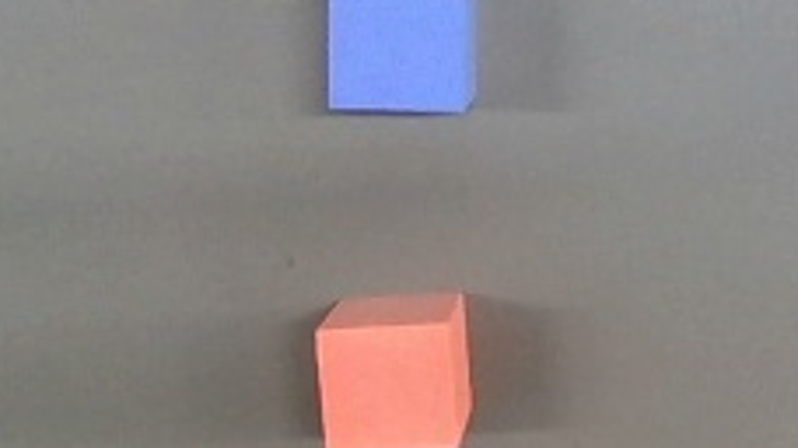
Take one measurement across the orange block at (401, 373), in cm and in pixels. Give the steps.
Real size ~ 6.8 cm
Endpoints: (321, 378), (468, 370)
Size in pixels = sqrt((468 - 321)**2 + (378 - 370)**2) = 147 px
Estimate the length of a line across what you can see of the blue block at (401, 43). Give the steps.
Real size ~ 6.4 cm
Endpoints: (330, 43), (474, 43)
Size in pixels = 474 - 330 = 144 px
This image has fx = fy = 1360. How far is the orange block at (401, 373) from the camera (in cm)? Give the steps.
Depth = focal length * real size / size in pixels = 1360 * 6.8 / 147 = 62.9 cm
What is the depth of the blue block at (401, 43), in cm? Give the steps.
Depth = focal length * real size / size in pixels = 1360 * 6.4 / 144 = 60.4 cm
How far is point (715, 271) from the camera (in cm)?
67.7
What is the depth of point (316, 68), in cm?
66.3
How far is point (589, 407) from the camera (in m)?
0.689
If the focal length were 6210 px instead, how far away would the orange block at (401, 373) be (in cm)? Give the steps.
Depth = focal length * real size / size in pixels = 6210 * 6.8 / 147 = 287.3 cm
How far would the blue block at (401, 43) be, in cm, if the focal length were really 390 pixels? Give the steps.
Depth = focal length * real size / size in pixels = 390 * 6.4 / 144 = 17.3 cm
